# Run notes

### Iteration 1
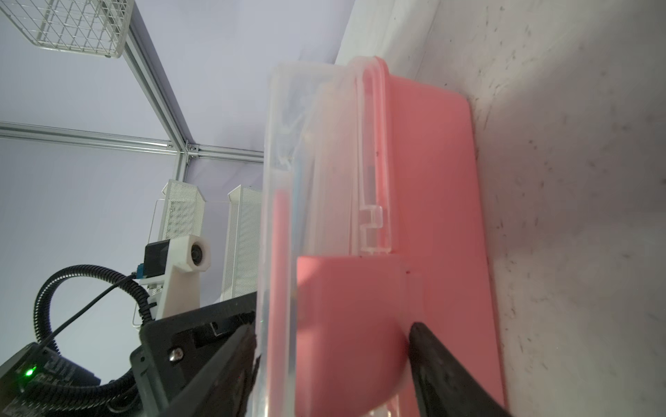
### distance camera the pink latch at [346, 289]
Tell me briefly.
Close to 3.3 inches.

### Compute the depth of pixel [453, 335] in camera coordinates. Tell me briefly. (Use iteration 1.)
Looks like 4.6 inches.

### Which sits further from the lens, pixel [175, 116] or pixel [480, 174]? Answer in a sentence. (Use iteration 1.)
Pixel [175, 116] is deeper.


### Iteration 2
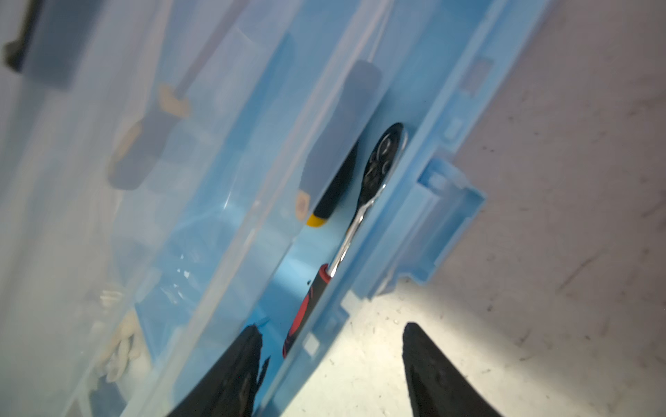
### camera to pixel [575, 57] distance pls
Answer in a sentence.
The depth is 3.8 inches.

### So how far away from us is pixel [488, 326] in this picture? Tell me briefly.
Estimated at 4.3 inches.

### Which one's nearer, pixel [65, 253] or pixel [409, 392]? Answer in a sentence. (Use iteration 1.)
It's pixel [409, 392].

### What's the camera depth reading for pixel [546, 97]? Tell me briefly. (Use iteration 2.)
Around 3.9 inches.


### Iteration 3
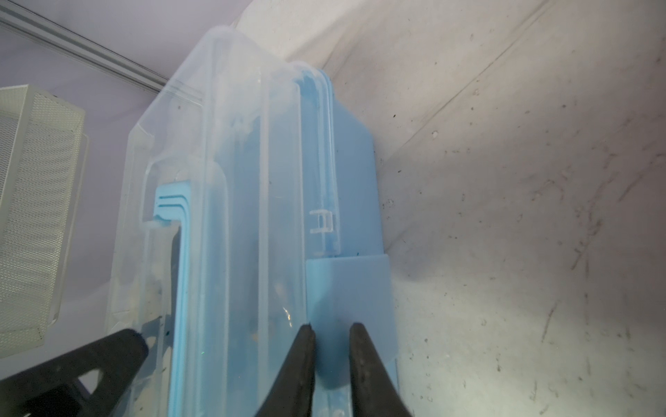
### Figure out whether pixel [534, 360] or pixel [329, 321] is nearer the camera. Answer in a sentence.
That would be pixel [329, 321].

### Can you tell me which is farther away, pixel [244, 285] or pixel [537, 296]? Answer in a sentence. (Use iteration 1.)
I'd go with pixel [244, 285].

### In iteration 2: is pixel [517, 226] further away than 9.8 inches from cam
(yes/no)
No

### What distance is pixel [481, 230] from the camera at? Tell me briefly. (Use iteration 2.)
Approximately 4.4 inches.

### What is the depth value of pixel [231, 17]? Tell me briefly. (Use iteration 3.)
Estimated at 16.2 inches.

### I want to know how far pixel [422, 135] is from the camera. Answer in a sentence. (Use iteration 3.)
I'd say 6.8 inches.

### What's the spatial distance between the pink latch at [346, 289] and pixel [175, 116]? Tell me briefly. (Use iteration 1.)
Just about 29.4 inches.

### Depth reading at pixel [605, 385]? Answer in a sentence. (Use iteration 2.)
Its depth is about 3.5 inches.

